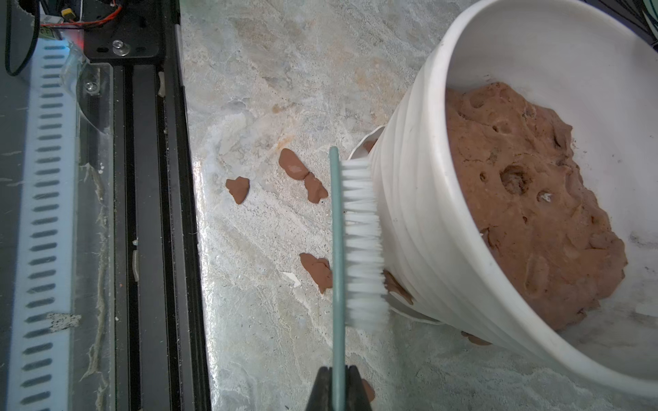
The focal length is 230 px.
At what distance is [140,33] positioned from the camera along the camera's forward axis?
8.91 inches

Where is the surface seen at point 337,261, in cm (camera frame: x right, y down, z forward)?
(0.2, 2.0, 8.7)

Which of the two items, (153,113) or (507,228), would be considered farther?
(153,113)

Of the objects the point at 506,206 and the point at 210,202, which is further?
the point at 210,202

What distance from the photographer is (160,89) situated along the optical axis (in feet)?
0.75

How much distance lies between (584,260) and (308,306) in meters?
0.21

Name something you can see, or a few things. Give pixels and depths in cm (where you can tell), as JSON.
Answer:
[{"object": "dried mud", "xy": [294, 169], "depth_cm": 24.2}, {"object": "brush", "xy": [338, 231], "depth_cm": 9.1}, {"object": "shallow white saucer", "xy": [409, 313]}, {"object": "matte brown soil mound", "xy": [527, 199], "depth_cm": 14.2}, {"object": "ceramic pot", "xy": [410, 213], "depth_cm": 10.7}]

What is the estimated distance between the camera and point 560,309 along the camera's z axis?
133 mm

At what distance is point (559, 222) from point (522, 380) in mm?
233

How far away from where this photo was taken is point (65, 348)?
0.19 m

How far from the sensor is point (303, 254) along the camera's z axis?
0.769 feet

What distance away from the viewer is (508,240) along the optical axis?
5.38 inches

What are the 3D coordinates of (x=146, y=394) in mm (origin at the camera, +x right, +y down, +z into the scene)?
(-160, 153, 198)

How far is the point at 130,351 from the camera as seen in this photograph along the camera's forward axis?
20.0 cm

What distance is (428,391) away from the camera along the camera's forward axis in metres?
0.25

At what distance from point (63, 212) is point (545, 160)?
378 millimetres

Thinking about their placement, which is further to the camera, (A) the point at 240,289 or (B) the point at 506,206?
(A) the point at 240,289

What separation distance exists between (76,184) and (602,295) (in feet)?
1.32
